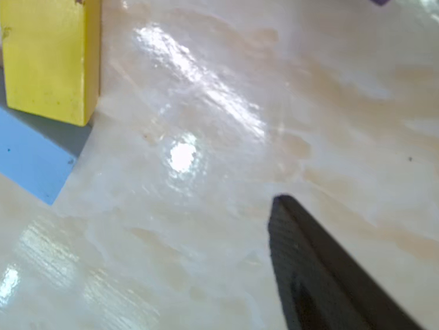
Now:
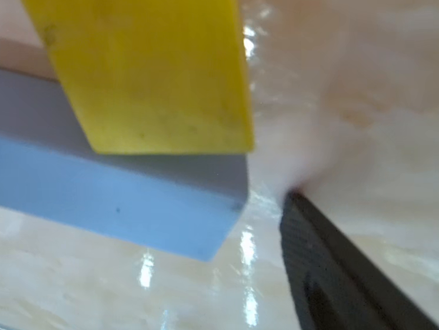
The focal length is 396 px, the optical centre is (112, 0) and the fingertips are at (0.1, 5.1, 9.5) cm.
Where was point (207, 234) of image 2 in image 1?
[53, 180]
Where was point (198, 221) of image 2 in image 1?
[49, 168]
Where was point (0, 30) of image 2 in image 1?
out of view
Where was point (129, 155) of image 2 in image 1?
[24, 112]
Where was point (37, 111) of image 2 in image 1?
out of view
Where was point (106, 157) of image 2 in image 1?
[12, 110]
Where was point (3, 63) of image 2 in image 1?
out of view
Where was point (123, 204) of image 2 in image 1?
[13, 145]
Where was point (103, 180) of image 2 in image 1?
[7, 125]
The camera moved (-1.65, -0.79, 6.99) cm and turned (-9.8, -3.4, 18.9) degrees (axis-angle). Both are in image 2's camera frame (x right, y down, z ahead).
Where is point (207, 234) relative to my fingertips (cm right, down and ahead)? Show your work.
Match in image 1: (53, 180)
Lens distortion: small
Corrected for the turn = (53, 180) rotated by (9.8, 3.4, -18.9) degrees = (126, 109)
Shift in y = 109 − 234 = -125 px
Pixels from centre = 109 − 0 = 109 px
Depth = (focal length × move down − pixels from centre × move ahead) / shift = (396 × (-0.79) − 109 × 6.99) / (-125) = (-312.84 − 761.91) / (-125) = -1074.75 / (-125) = 8.6 cm
Right of the camera ≈ 2.1 cm
Down from the camera ≈ 4.8 cm
From the fingertips = (right, down, depth) − fingertips = (2.1, 4.8, 8.6) − (0.1, 5.1, 9.5) = (2.0, -0.3, -0.9) cm
Between the fingers? maybe
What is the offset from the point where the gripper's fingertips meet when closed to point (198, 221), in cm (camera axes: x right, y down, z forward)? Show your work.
Match in image 1: (49, 168)
Lens distortion: small
Corrected for the turn = (49, 168) rotated by (9.8, 3.4, -18.9) degrees = (119, 100)
Shift in y = 100 − 221 = -121 px
Pixels from centre = 100 − 0 = 100 px
Depth = (focal length × move down − pixels from centre × move ahead) / shift = (396 × (-0.79) − 100 × 6.99) / (-121) = (-312.84 − 699) / (-121) = -1011.84 / (-121) = 8.4 cm
Right of the camera ≈ 1.8 cm
Down from the camera ≈ 4.4 cm
From the fingertips = (right, down, depth) − fingertips = (1.8, 4.4, 8.4) − (0.1, 5.1, 9.5) = (1.7, -0.7, -1.1) cm
Between the fingers? maybe
